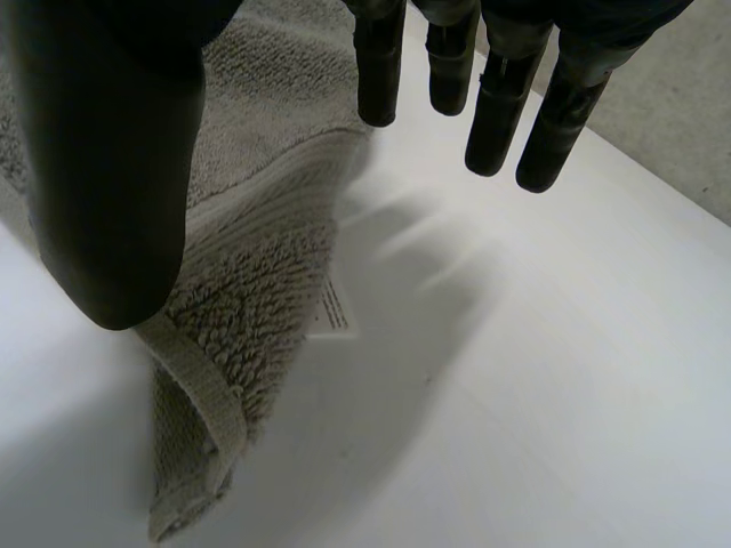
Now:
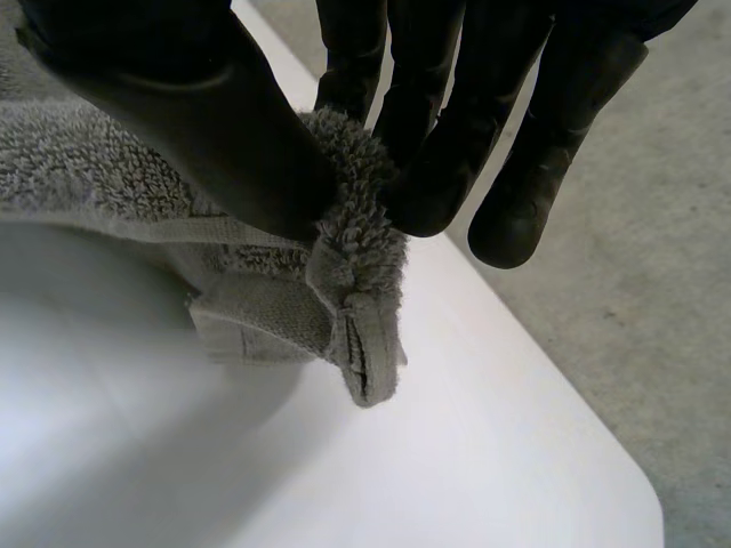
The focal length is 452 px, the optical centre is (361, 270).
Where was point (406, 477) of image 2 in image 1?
[624, 301]
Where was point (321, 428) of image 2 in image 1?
[509, 245]
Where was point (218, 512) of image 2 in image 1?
[428, 317]
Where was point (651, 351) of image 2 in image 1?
out of view
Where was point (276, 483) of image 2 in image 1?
[484, 293]
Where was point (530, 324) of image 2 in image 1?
[675, 177]
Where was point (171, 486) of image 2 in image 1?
[360, 287]
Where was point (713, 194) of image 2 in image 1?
out of view
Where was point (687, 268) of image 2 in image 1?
out of view
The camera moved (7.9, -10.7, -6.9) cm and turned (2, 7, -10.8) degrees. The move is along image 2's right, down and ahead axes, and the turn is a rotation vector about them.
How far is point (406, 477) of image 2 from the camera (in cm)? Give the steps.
In image 1: (624, 301)
Lens distortion: small
Without the rotation = (624, 301) rotated by (-2, -7, 10.8) degrees = (545, 356)
Parallax in x = 545 - 406 = 139 px
Pixels from centre = 545 - 361 = 184 px
Depth = (focal length · move right - pixels from centre · move ahead) / parallax = (452 · 7.9 - 184 · (-6.9)) / 139 = (3570.8 - (-1269.6)) / 139 = 4840.4 / 139 = 34.8 cm
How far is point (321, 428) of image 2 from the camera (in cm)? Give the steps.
In image 1: (509, 245)
Lens distortion: small
Without the rotation = (509, 245) rotated by (-2, -7, 10.8) degrees = (451, 283)
Parallax in y = 283 - 428 = -145 px
Pixels from centre = 283 - 270 = 13 px
Depth = (focal length · move down - pixels from centre · move ahead) / parallax = (452 · (-10.7) - 13 · (-6.9)) / (-145) = (-4836.4 - (-89.7)) / (-145) = -4746.7 / (-145) = 32.7 cm
